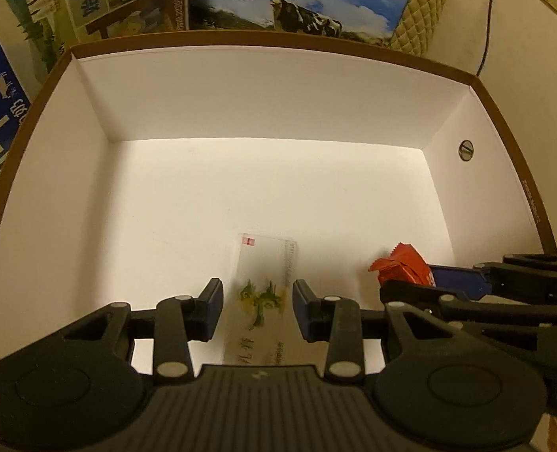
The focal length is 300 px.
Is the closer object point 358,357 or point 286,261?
point 358,357

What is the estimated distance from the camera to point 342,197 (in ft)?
0.85

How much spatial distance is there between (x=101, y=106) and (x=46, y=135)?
7.8 cm

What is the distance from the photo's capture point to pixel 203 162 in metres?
0.25

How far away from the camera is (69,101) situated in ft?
0.52

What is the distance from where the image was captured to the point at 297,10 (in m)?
0.24

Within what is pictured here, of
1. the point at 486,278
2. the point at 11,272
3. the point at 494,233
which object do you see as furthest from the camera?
the point at 494,233

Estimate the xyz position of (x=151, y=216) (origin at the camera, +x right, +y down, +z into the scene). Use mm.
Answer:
(-103, -7, 226)

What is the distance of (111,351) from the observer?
6.2 cm

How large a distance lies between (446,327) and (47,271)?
8.21 inches

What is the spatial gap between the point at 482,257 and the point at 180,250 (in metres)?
0.26

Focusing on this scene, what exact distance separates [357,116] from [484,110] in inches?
4.79

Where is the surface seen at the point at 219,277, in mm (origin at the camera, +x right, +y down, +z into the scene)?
(-44, 39, 216)

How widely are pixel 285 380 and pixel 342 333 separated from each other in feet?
0.09

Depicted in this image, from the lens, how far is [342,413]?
0.05 metres

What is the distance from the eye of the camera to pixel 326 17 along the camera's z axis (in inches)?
9.16

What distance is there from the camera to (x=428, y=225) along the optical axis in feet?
0.87

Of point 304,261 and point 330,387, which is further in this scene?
point 304,261

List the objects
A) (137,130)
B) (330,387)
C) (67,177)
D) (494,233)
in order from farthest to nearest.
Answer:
(137,130) > (494,233) > (67,177) > (330,387)

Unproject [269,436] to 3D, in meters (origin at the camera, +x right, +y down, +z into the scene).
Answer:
(-0.001, 0.038, 0.043)

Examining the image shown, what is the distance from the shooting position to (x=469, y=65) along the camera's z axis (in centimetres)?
52.2

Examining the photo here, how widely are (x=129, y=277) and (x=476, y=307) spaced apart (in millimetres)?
225

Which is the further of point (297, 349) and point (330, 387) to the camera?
point (297, 349)
